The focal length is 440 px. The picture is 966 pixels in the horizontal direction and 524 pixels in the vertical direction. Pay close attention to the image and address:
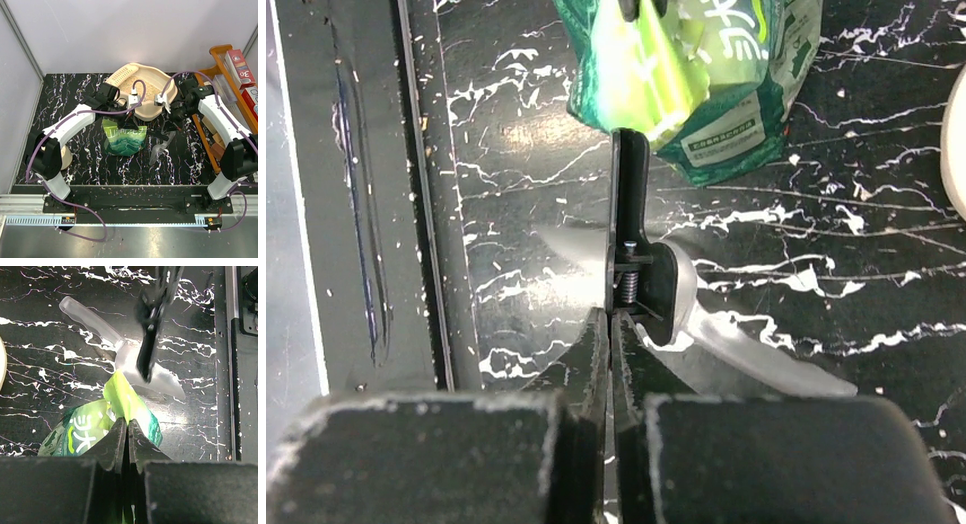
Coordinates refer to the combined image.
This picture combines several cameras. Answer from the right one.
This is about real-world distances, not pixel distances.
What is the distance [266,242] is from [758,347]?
0.454 meters

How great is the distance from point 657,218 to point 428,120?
216 millimetres

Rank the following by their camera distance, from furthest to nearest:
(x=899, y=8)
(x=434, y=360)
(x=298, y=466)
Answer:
(x=434, y=360)
(x=899, y=8)
(x=298, y=466)

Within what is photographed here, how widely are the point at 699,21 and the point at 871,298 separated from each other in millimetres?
209

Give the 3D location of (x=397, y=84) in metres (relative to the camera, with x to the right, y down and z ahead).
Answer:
(-0.185, -0.150, 0.373)

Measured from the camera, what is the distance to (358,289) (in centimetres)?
39.2

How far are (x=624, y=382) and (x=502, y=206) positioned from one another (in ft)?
0.945

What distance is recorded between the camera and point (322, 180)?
1.301 feet

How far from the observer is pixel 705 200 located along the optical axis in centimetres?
30.6

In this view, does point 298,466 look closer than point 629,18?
Yes

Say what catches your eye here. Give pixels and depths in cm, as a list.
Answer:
- black spring clip (629, 216): 14.8 cm

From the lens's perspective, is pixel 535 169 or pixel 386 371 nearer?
pixel 535 169

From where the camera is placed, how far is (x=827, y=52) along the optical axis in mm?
281

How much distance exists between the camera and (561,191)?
337mm

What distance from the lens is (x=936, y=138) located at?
0.266 meters

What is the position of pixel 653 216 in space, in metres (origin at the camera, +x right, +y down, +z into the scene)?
(0.027, -0.032, 0.317)

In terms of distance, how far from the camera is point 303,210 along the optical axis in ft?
1.326

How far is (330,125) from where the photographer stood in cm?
39.1
